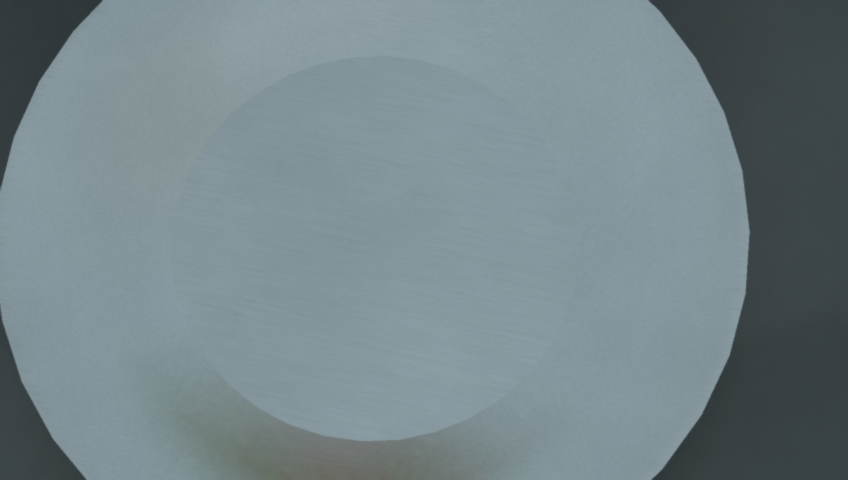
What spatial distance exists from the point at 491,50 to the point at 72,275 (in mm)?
135

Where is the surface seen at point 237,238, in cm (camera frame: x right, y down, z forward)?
(-5.2, 0.0, 39.4)

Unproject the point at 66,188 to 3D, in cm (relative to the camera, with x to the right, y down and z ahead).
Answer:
(-9.8, -1.4, 38.4)

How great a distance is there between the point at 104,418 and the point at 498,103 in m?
0.142

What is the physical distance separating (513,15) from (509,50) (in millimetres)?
10

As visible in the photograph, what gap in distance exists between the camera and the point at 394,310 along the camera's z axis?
0.387 meters

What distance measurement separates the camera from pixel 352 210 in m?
0.396

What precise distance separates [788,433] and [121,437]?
177 mm

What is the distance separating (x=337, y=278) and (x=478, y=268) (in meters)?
0.039

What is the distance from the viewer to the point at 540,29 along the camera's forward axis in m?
0.405

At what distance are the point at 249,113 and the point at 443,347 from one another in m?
0.089

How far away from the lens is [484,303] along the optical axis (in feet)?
1.270

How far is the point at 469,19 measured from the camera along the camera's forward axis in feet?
1.344

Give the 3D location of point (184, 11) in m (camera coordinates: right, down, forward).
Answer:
(-0.068, -0.065, 0.402)

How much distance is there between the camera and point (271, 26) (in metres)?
0.409

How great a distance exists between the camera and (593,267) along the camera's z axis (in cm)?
38.9

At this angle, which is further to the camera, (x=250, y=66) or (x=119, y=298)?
(x=250, y=66)

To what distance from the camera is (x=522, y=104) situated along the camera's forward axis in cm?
40.6

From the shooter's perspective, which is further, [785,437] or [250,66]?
[250,66]

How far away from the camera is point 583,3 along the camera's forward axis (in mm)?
400
